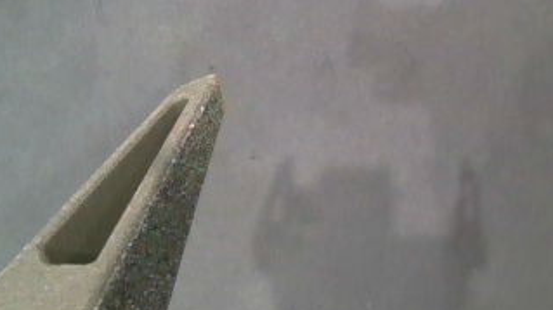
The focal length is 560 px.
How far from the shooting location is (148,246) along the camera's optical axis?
9.3 cm

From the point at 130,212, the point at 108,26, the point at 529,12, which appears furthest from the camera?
the point at 108,26

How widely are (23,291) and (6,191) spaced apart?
29.6 cm

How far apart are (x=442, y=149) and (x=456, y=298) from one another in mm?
88

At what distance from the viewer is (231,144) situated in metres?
0.34

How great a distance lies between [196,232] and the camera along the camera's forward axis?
0.34 metres

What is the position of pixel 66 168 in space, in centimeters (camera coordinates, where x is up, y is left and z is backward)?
(-0.7, 11.5, -34.8)

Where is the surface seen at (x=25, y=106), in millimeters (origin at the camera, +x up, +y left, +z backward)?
(29, 139, -351)

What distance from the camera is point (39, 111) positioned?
350 mm

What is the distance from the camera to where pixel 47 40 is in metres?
0.35

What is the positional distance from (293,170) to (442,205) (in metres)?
0.09

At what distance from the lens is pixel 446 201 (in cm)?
32.1

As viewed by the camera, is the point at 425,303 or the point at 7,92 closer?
the point at 425,303

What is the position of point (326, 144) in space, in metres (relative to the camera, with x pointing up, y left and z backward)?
(0.006, -0.030, -0.330)

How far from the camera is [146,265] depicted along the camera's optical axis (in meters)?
0.09

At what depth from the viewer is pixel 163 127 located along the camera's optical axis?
0.11 meters

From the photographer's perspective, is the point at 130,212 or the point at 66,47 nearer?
the point at 130,212

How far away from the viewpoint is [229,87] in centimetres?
33.7

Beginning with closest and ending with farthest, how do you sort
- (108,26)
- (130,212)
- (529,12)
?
(130,212), (529,12), (108,26)

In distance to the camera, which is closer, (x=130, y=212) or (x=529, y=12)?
(x=130, y=212)

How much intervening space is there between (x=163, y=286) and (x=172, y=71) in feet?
0.83

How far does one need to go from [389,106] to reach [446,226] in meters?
0.08

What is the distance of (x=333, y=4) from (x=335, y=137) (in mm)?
79
